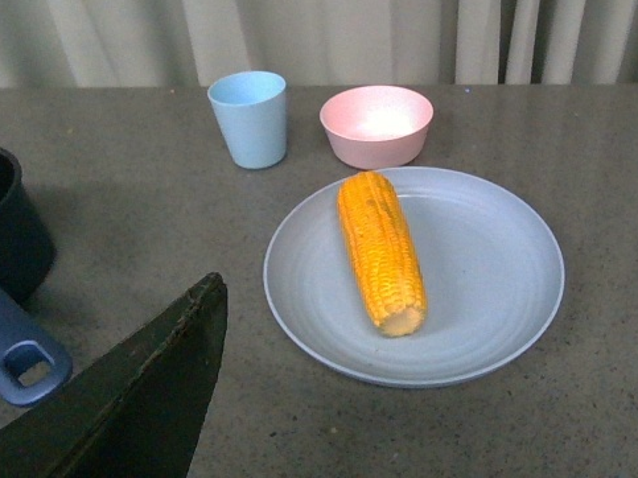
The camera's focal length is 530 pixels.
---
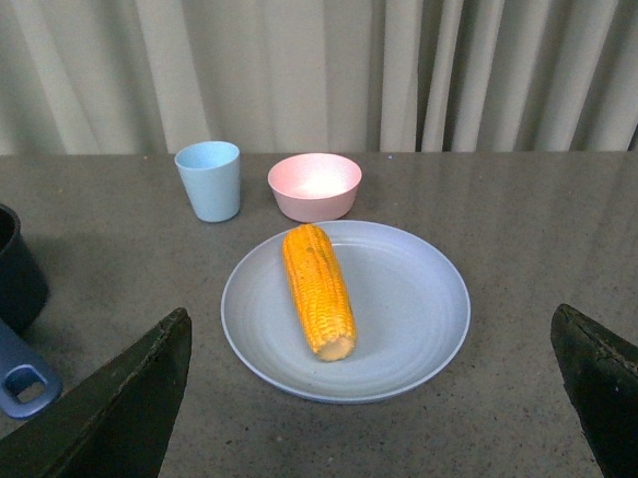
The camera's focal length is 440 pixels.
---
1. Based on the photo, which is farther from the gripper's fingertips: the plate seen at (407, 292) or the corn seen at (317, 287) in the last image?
the plate
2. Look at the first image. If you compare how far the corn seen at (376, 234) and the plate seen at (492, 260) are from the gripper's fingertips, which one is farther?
the plate
